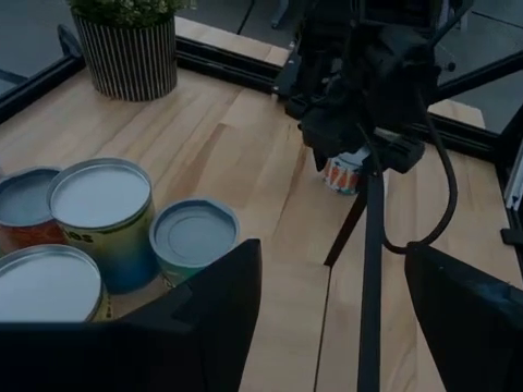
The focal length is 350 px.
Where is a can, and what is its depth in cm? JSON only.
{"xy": [99, 192], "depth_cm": 25.8}
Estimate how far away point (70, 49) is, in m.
0.57
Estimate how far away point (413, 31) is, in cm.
32.1
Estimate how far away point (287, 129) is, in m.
0.58
